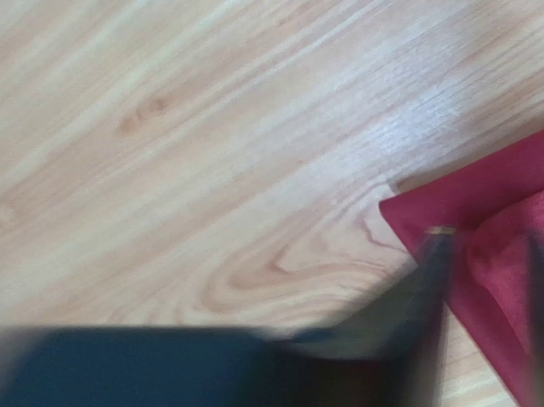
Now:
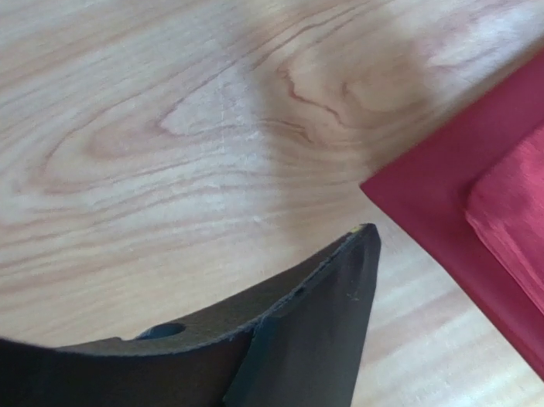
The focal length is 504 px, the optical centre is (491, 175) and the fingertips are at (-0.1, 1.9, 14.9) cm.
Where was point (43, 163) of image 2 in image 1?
[206, 291]
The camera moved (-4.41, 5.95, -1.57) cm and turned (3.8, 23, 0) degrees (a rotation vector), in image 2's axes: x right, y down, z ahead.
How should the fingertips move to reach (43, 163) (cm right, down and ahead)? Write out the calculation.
Same point in image 1: (206, 291)
Lens distortion: small
Without the rotation = (206, 291) rotated by (-3.8, -23, 0) degrees = (-179, 387)
Shift in y = 387 - 163 = 224 px
Pixels from centre = 387 - 175 = 212 px
Depth = (focal length × move down - pixels from centre × move ahead) / shift = (504 × 5.95 - 212 × (-1.57)) / 224 = (2998.8 - (-332.84)) / 224 = 3331.64 / 224 = 14.9 cm
Right of the camera ≈ -13.4 cm
Down from the camera ≈ -0.4 cm
From the fingertips = (right, down, depth) - fingertips = (-13.4, -0.4, 14.9) - (-0.1, 1.9, 14.9) = (-13.3, -2.3, 0.0) cm
Between the fingers? no
